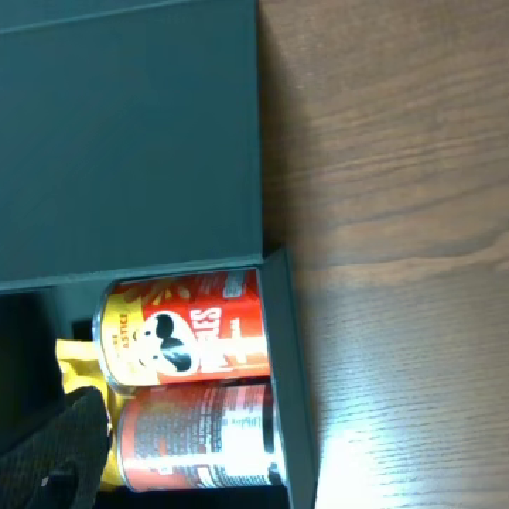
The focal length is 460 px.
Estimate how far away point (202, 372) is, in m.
0.265
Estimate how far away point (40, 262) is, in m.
0.249
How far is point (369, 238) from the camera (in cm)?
31.0
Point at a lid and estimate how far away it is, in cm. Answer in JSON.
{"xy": [98, 183], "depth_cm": 26.1}
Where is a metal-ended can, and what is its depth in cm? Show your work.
Pixel: (177, 324)
Endpoints: (95, 341), (262, 320)
Apparent size = sqrt((262 - 95)^2 + (341 - 320)^2) = 168 px
Actual size ≈ 9.8 cm
Depth = focal length * actual size / apparent size = 460 * 9.8 / 168 = 26.8 cm
